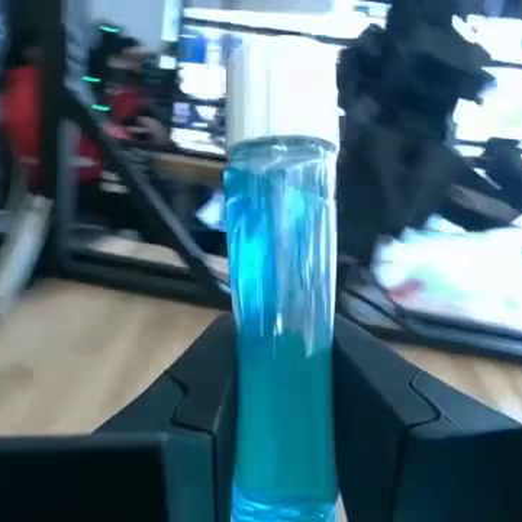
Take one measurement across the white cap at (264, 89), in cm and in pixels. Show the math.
Physical size ≈ 2.1 cm
Endpoints: (226, 90), (333, 89)
Size in pixels = √((333 − 226)² + (90 − 89)²) = 107 px
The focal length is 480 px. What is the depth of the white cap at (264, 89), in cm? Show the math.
Distance from the camera = focal length × physical size ÷ size in pixels = 480 × 2.1 ÷ 107 = 9.4 cm
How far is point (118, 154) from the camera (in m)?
0.565
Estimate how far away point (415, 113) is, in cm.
31.7
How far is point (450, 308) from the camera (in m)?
0.654
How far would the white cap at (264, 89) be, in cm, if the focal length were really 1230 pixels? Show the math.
Distance from the camera = focal length × physical size ÷ size in pixels = 1230 × 2.1 ÷ 107 = 24.1 cm
